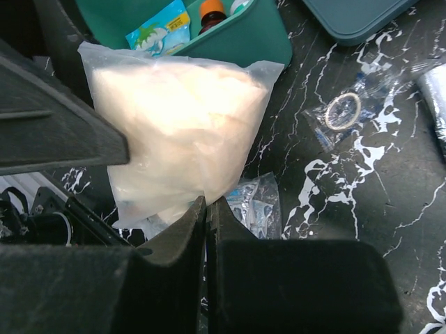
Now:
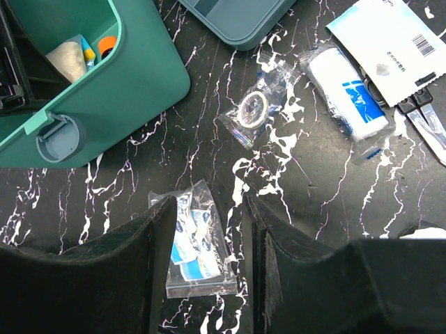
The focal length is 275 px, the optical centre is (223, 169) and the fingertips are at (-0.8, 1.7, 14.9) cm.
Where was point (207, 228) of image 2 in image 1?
[266, 221]
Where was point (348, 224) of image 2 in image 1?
[423, 254]
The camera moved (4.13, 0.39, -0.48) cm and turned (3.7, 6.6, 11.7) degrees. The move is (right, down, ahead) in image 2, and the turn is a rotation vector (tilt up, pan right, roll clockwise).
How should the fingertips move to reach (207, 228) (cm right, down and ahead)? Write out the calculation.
Match in image 1: (266, 221)
Lens distortion: small
Corrected for the turn = (266, 221) rotated by (-3.7, -6.6, -11.7) degrees = (246, 232)
Parallax in x = 246 − 207 = 39 px
Pixels from centre = 246 − 223 = 23 px
Depth = (focal length × move right − pixels from centre × move ahead) / parallax = (275 × 4.13 − 23 × (-0.48)) / 39 = (1135.75 − (-11.04)) / 39 = 1146.79 / 39 = 29.4 cm
Right of the camera = (x − centre x) × depth / focal length = (207 − 223) × 29.4 / 275 = -1.7 cm
Down from the camera = (y − centre y) × depth / focal length = (228 − 169) × 29.4 / 275 = 6.3 cm
From the fingertips = (right, down, depth) − fingertips = (-1.7, 6.3, 29.4) − (-0.8, 1.7, 14.9) = (-0.9, 4.6, 14.5) cm
Between the fingers? no
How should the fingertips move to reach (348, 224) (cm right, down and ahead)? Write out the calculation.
Match in image 1: (423, 254)
Lens distortion: small
Corrected for the turn = (423, 254) rotated by (-3.7, -6.6, -11.7) degrees = (395, 229)
Parallax in x = 395 − 348 = 47 px
Pixels from centre = 395 − 223 = 172 px
Depth = (focal length × move right − pixels from centre × move ahead) / parallax = (275 × 4.13 − 172 × (-0.48)) / 47 = (1135.75 − (-82.56)) / 47 = 1218.31 / 47 = 25.9 cm
Right of the camera = (x − centre x) × depth / focal length = (348 − 223) × 25.9 / 275 = 11.8 cm
Down from the camera = (y − centre y) × depth / focal length = (224 − 169) × 25.9 / 275 = 5.2 cm
From the fingertips = (right, down, depth) − fingertips = (11.8, 5.2, 25.9) − (-0.8, 1.7, 14.9) = (12.6, 3.5, 11.0) cm
Between the fingers? no
